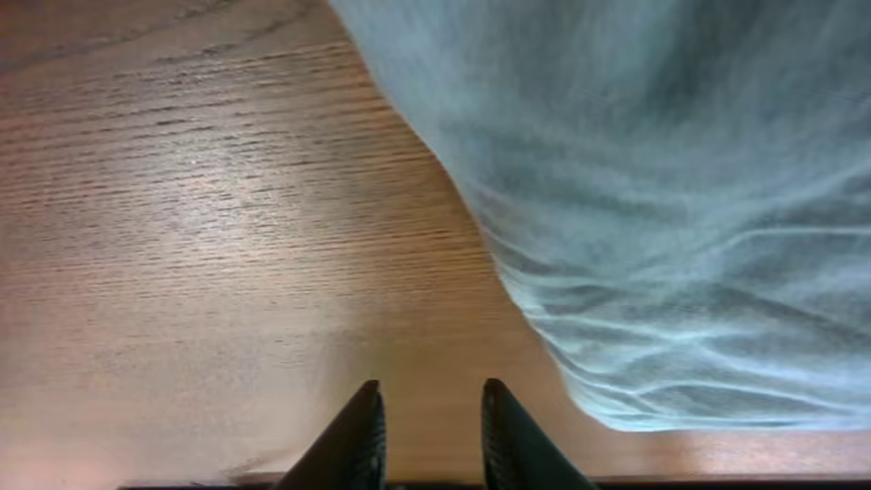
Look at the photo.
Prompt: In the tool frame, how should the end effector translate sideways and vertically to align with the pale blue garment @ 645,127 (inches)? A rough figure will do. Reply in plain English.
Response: The sideways and vertical offset from the gripper's axis to the pale blue garment @ 645,127 is 2in to the right and 2in up.

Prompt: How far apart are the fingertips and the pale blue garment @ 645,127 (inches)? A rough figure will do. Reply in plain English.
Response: From the fingertips, the distance to the pale blue garment @ 645,127 comes to 3in.

